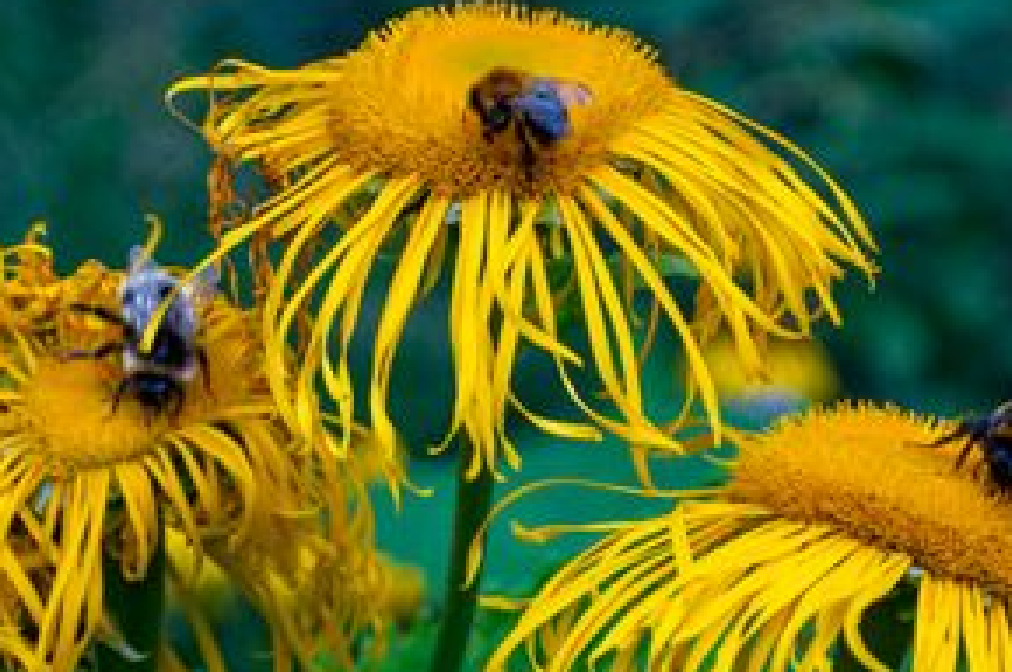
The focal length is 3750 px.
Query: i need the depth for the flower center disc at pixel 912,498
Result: ~428 mm
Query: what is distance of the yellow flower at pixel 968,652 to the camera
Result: ~417 mm
